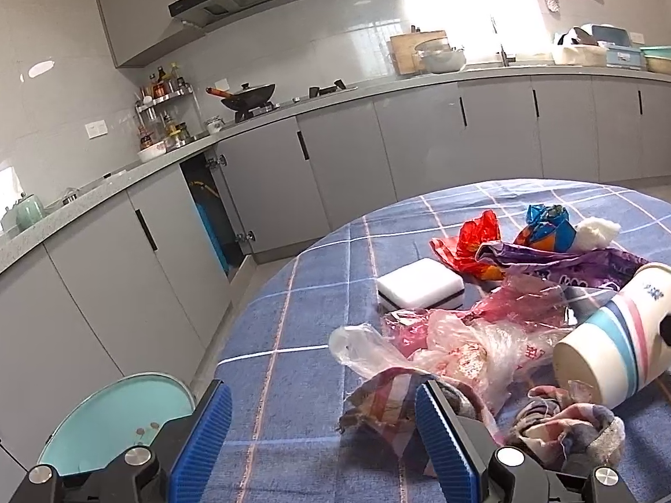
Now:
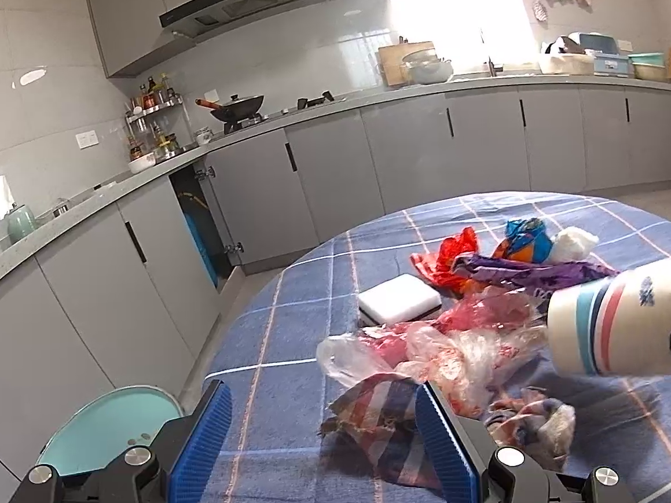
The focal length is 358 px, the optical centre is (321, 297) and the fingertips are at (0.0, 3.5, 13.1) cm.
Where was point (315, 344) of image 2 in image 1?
[330, 331]
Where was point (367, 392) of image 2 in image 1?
[385, 385]
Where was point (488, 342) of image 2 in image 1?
[513, 339]
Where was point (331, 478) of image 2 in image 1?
[352, 469]
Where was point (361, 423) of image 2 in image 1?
[382, 416]
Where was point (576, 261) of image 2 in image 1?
[602, 248]
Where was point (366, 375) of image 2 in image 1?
[382, 368]
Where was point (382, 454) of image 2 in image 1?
[406, 446]
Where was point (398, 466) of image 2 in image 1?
[423, 459]
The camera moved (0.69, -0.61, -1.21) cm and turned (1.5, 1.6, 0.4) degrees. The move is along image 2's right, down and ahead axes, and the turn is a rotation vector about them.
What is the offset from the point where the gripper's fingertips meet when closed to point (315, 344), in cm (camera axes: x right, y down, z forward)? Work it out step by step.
In image 1: (330, 331)
Lens distortion: small
With the camera's turn undone = (330, 331) rotated by (-1.5, -1.6, -0.4) degrees = (320, 340)
Disparity in x = 320 - 315 = 5 px, too small to triangulate
Depth ~ 31.3 cm
Right of the camera = (x - centre x) * depth / focal length = (315 - 321) * 31.3 / 358 = -0.5 cm
Down from the camera = (y - centre y) * depth / focal length = (344 - 297) * 31.3 / 358 = 4.1 cm
From the fingertips = (right, down, depth) - fingertips = (-0.5, 4.1, 31.3) - (0.0, 3.5, 13.1) = (-0.5, 0.6, 18.2) cm
If I closed now, would that point be between the fingertips? no
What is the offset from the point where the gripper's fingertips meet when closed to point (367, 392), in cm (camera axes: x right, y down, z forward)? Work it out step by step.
In image 1: (385, 385)
Lens distortion: small
With the camera's turn undone = (385, 385) rotated by (-1.5, -1.6, -0.4) degrees = (376, 394)
Disparity in x = 376 - 367 = 9 px, too small to triangulate
Depth ~ 17.5 cm
Right of the camera ~ 2.3 cm
Down from the camera ~ 4.8 cm
From the fingertips = (right, down, depth) - fingertips = (2.3, 4.8, 17.5) - (0.0, 3.5, 13.1) = (2.3, 1.3, 4.4) cm
If I closed now, would that point be between the fingertips? no
